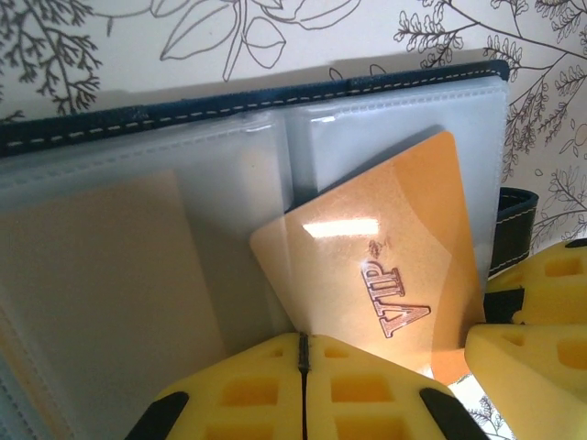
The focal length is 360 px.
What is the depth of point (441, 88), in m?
0.089
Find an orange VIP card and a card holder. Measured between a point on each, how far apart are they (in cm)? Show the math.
Orange VIP card: at (370, 268), depth ≈ 9.0 cm
Card holder: at (135, 284), depth ≈ 7.1 cm
Offset in the image plane ≈ 5.1 cm
Depth offset = 9.0 - 7.1 = 1.9 cm
Straight-line distance = sqrt(offset in the image plane^2 + depth offset^2) = sqrt(5.1^2 + 1.9^2) = 5.4 cm
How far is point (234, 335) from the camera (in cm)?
8.4
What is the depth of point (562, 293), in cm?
10.6
